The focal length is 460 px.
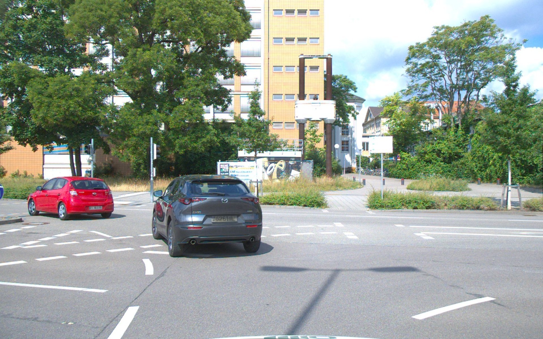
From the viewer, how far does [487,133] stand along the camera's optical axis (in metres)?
21.1

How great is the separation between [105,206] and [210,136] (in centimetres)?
2023

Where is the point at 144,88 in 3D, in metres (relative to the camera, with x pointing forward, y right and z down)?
(33.89, -9.76, -5.54)

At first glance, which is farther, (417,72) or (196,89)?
(417,72)

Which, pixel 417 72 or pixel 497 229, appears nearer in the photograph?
pixel 497 229

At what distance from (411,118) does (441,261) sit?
5131 centimetres

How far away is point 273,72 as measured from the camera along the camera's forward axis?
2420 inches

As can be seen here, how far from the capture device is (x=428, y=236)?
11880 millimetres

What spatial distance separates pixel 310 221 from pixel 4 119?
29.6m

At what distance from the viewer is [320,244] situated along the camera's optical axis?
33.6ft

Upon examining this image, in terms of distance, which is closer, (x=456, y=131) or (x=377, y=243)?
(x=377, y=243)

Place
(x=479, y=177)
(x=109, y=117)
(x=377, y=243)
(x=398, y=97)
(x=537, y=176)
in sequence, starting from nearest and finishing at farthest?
(x=377, y=243) < (x=109, y=117) < (x=537, y=176) < (x=479, y=177) < (x=398, y=97)

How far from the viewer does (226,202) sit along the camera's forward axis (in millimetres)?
8239

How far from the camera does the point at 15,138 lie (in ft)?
120

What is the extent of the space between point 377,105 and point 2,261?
56077 millimetres

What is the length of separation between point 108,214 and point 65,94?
58.8 ft

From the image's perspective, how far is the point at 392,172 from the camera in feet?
197

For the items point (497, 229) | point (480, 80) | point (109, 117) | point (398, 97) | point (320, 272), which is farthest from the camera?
point (398, 97)

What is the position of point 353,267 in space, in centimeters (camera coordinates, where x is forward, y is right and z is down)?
(760, 128, 161)

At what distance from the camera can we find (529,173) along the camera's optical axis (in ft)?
119

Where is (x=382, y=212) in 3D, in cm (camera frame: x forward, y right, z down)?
(2007, 468, 192)

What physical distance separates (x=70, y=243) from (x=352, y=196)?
18.7 m

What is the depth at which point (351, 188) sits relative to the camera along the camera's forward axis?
1315 inches
